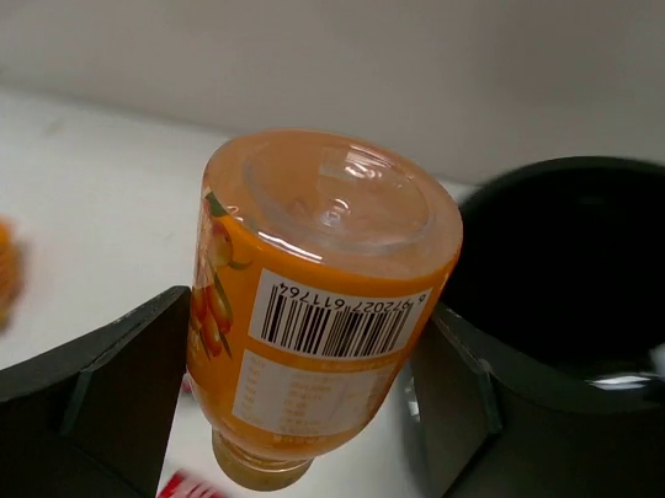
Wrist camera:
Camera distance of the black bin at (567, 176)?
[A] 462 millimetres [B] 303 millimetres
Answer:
[B]
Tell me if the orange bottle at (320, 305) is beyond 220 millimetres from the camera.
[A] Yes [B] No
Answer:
[B]
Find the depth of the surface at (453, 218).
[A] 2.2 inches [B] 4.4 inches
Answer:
[B]
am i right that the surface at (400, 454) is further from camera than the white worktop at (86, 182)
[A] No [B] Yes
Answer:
[A]
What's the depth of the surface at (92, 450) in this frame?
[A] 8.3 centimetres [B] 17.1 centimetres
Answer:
[A]
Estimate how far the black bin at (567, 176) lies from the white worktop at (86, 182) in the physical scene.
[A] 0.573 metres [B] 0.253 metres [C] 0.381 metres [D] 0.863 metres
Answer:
[A]
